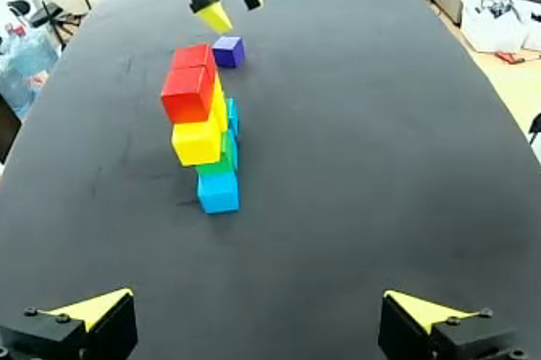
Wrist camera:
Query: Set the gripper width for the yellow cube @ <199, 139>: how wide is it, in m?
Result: approximately 0.036m
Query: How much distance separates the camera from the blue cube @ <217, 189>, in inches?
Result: approximately 11.4in
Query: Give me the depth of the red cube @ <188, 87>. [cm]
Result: approximately 23.8cm
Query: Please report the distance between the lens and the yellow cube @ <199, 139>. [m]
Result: approximately 0.249m
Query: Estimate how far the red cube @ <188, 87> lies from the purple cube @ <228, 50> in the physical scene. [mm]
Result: approximately 202mm
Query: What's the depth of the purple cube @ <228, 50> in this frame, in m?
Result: approximately 0.416m
